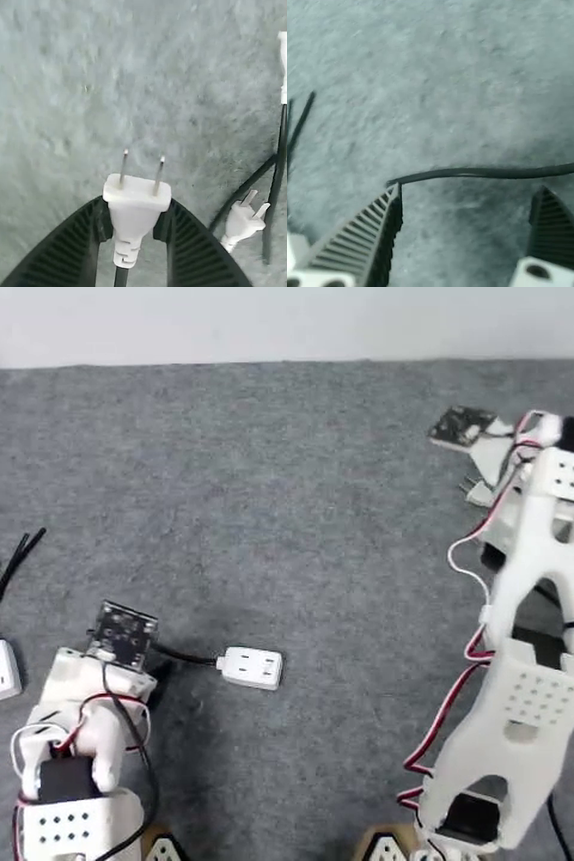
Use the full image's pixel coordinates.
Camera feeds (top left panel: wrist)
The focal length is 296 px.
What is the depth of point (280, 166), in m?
0.197
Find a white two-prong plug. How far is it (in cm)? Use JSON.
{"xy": [136, 195], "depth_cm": 11.8}
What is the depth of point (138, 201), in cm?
11.7
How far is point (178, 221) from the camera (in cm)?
11.3
